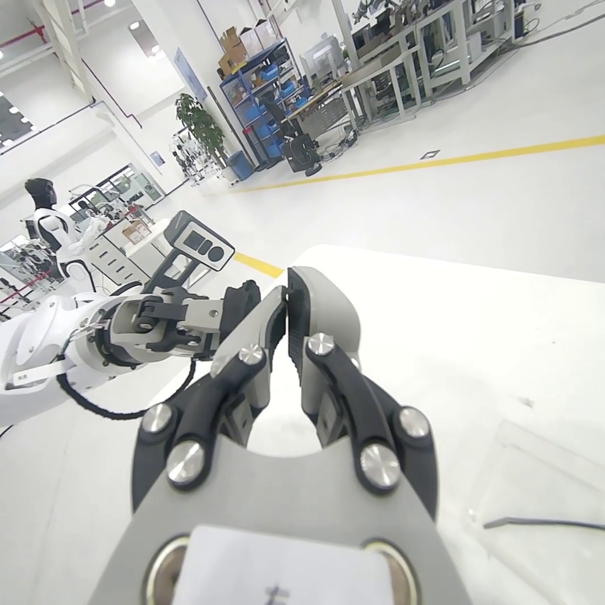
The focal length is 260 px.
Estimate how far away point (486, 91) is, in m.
2.56
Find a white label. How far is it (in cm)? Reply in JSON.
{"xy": [286, 565], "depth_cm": 4.4}
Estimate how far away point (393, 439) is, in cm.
6.6
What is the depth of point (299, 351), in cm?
10.6
